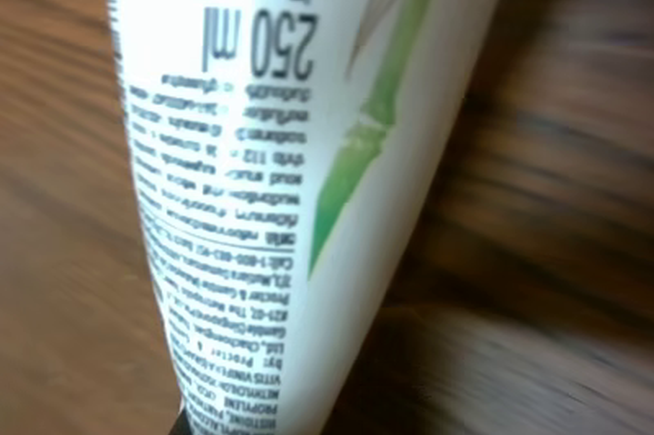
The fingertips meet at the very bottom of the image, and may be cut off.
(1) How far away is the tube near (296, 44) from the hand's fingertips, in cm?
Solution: 6.9 centimeters.
